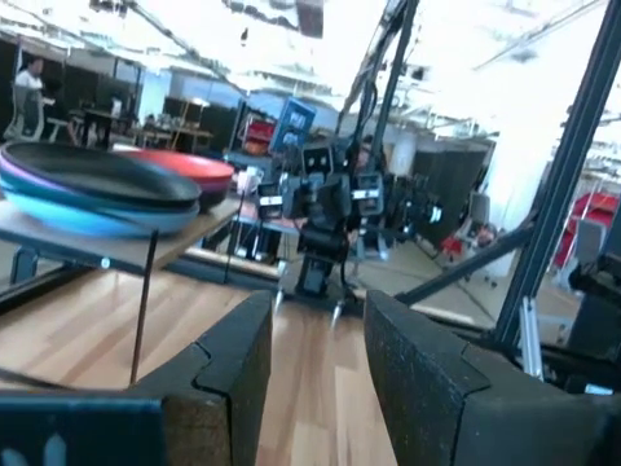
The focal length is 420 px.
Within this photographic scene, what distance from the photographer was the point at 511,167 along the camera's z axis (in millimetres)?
4365

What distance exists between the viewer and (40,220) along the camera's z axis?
0.37 meters

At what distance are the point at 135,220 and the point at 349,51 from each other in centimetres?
424.2

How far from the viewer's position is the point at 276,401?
45.6cm

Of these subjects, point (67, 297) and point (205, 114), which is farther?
point (205, 114)

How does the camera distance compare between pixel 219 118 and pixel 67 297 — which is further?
pixel 219 118

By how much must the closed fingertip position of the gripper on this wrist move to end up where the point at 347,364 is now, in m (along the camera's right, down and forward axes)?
(0.047, 0.163, 0.475)

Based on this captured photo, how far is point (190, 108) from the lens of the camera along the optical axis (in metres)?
4.46

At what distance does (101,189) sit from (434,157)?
171.85 inches

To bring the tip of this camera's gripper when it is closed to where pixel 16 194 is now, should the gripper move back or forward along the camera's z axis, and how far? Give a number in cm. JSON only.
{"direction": "forward", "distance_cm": 23.0}

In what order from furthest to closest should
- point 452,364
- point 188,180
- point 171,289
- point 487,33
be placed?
point 487,33, point 171,289, point 188,180, point 452,364

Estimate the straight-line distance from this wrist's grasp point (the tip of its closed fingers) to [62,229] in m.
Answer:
0.34

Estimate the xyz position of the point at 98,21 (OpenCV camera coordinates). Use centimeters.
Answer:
(-214.3, -214.4, 410.7)

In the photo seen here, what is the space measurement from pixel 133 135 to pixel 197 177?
14.452 feet

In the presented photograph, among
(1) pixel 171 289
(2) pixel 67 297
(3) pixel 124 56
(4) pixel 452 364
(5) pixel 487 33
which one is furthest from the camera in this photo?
(3) pixel 124 56

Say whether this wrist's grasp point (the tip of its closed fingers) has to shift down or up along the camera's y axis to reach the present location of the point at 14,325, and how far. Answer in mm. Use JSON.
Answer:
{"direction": "down", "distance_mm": 88}

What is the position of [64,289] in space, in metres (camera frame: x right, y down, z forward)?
(-0.358, 0.082, 0.585)

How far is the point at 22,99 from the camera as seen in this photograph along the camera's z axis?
4152 mm

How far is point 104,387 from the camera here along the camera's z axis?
0.40 m

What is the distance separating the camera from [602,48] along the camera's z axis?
26.53 inches

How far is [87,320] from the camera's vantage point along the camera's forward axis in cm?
52.0

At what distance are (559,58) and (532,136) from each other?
742 millimetres

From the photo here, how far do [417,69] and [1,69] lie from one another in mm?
4219

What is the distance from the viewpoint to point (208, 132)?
4.50 m

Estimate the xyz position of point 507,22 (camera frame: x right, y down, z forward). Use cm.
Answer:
(181.1, -193.7, 395.4)

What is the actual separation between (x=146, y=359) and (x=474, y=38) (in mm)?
4536

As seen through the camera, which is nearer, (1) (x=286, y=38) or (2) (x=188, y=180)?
(2) (x=188, y=180)
